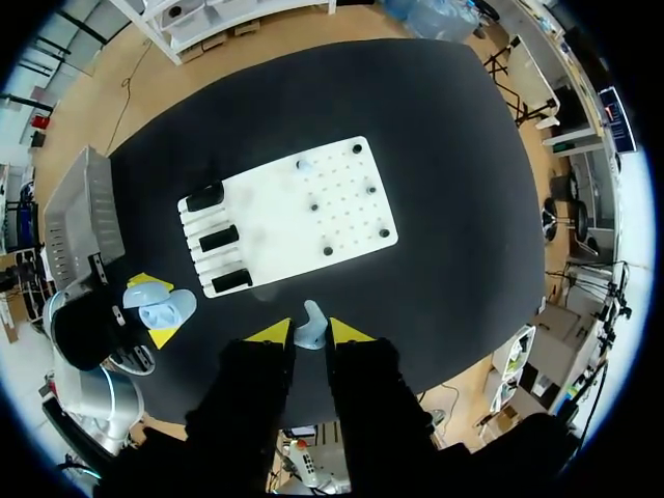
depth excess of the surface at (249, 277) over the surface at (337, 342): 17.7 centimeters.
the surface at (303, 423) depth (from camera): 33.4 centimeters.
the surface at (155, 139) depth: 28.0 centimeters.
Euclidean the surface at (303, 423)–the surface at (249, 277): 34.1 centimeters.
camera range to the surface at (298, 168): 28.3 centimeters.
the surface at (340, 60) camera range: 26.8 centimeters.
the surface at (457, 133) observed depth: 28.2 centimeters.
